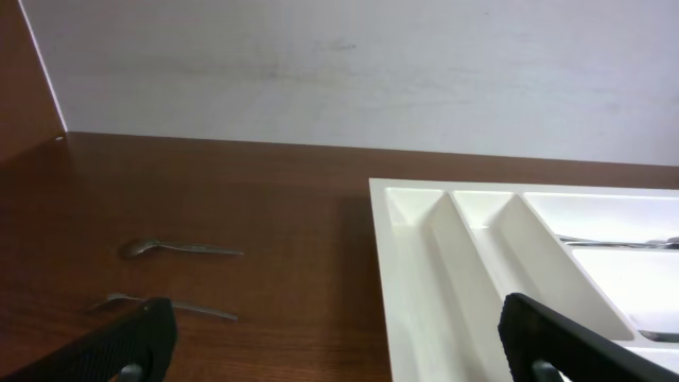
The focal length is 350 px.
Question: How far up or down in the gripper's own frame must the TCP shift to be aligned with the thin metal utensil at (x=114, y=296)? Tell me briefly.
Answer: It's 5.9 inches down in the gripper's frame.

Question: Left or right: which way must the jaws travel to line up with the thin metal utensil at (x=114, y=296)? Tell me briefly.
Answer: My answer: left.

